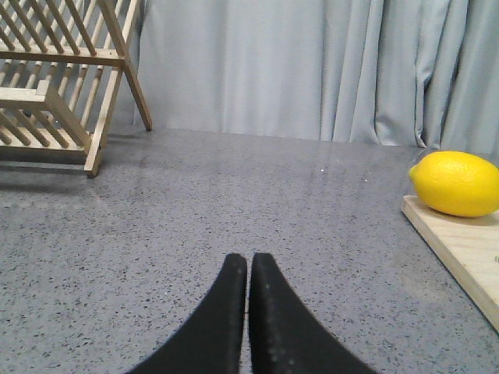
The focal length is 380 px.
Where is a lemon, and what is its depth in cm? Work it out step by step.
Pixel: (456, 183)
Edge pixels: (453, 151), (453, 216)
Size in the image = 216 - 151 = 65 px
Physical size ≈ 6.4 cm
Distance from the camera = focal length * physical size / size in the image = 380 * 6.4 / 65 = 37.4 cm
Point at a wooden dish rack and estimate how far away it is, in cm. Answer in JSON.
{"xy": [58, 77], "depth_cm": 56.7}
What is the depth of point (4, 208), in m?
0.382
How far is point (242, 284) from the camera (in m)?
0.093
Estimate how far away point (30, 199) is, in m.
0.405
